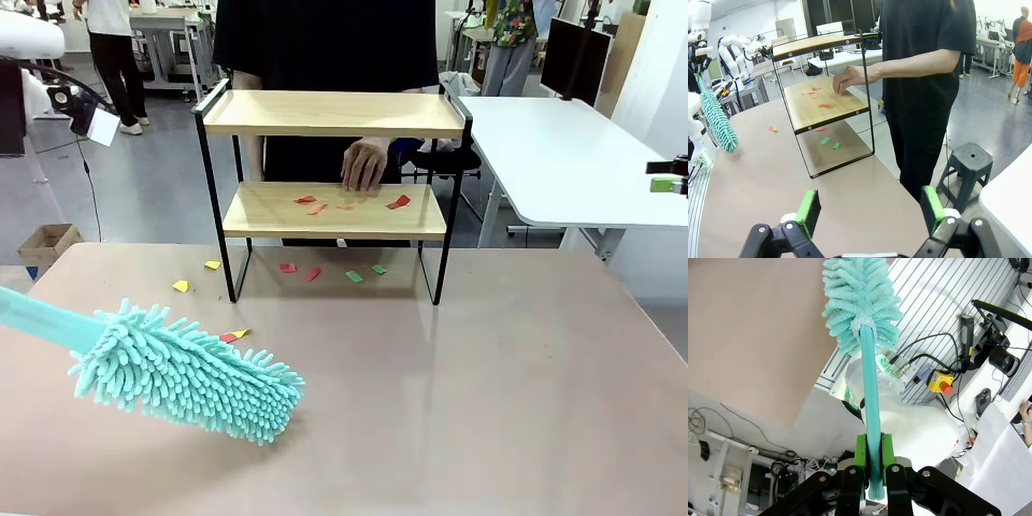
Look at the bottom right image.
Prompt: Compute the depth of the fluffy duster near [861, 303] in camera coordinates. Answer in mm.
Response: The depth is 154 mm.

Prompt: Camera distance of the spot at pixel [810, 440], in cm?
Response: Approximately 175.9 cm.

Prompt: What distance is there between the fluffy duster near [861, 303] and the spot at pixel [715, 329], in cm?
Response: 39.0 cm or so.

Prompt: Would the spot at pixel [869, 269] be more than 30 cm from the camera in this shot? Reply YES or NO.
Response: NO

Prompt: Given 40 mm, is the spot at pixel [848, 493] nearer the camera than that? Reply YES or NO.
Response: NO

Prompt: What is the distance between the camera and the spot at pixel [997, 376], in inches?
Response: Estimated at 26.4 in.

